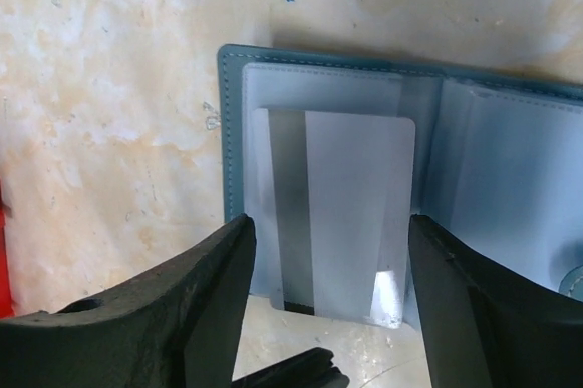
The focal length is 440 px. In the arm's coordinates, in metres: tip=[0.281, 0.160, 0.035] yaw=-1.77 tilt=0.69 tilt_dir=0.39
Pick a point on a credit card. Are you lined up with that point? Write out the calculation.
Credit card: at (341, 220)
Where the gripper would land, going straight down: (336, 218)
Error right in the picture ≈ 0.001 m
Error up in the picture ≈ -0.001 m
Picture right, in the arm's axes = (cos(yaw), sin(yaw)) = (cos(-1.77), sin(-1.77)) = (-0.198, -0.980)
Picture up, in the arm's axes = (-sin(yaw), cos(yaw)) = (0.980, -0.198)
Move = error right × picture right + error up × picture up = 0.001 × (-0.198, -0.980) + (-0.001) × (0.980, -0.198) = (-0.001, -0.001) m
Target = tip + move = (0.281, 0.160) + (-0.001, -0.001) = (0.280, 0.159) m
Length of the move = √((-0.001)² + (-0.001)²) = 0.001 m
Lined up (within 0.02 m)? 0.001 < 0.02, so yes
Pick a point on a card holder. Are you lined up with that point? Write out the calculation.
Card holder: at (482, 168)
Where the gripper would land, going straight down: (336, 218)
Error right in the picture ≈ 0.045 m
Error up in the picture ≈ 0.021 m
Picture right, in the arm's axes = (cos(yaw), sin(yaw)) = (cos(-1.77), sin(-1.77)) = (-0.198, -0.980)
Picture up, in the arm's axes = (-sin(yaw), cos(yaw)) = (0.980, -0.198)
Move = error right × picture right + error up × picture up = 0.045 × (-0.198, -0.980) + 0.021 × (0.980, -0.198) = (0.012, -0.048) m
Target = tip + move = (0.281, 0.160) + (0.012, -0.048) = (0.293, 0.112) m
Length of the move = √(0.012² + (-0.048)²) = 0.049 m
Lined up (within 0.02 m)? 0.049 ≥ 0.02, so no
